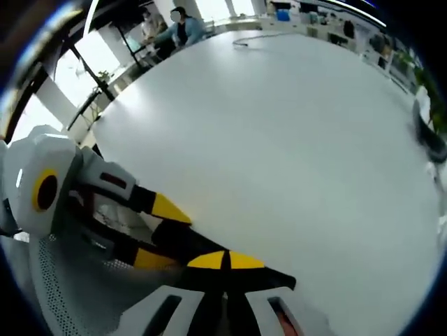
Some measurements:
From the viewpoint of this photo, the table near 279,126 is 0.181 m away.
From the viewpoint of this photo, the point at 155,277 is 0.132 m away.
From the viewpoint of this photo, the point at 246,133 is 0.188 m away.
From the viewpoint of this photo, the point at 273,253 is 0.122 m away.
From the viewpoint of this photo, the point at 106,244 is 0.089 m away.
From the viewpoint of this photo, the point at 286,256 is 0.117 m away.
